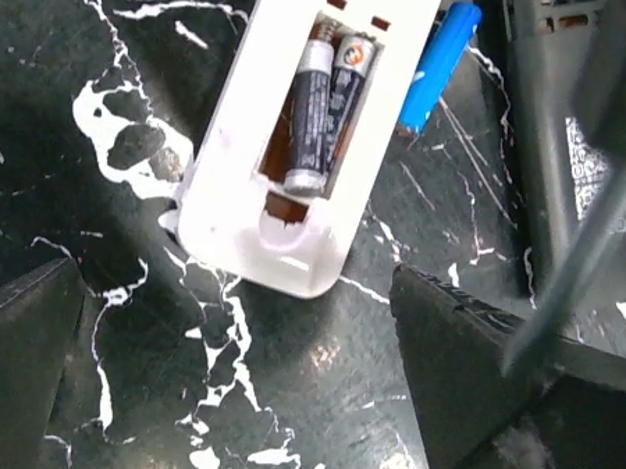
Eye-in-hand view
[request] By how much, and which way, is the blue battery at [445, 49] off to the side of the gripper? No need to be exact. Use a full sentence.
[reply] Compared with the fingertips, the blue battery at [445, 49] sits off to the side by 6 cm to the right.
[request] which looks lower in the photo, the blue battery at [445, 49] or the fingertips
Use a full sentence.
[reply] The fingertips are lower in the photo.
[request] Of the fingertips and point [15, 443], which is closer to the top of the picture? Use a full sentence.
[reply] The fingertips are nearer the top of the picture than point [15, 443].
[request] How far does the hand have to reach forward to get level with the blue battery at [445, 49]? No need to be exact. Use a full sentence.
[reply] Along the gripper's pointing direction, the blue battery at [445, 49] lies ahead of the fingertips by 6 cm.
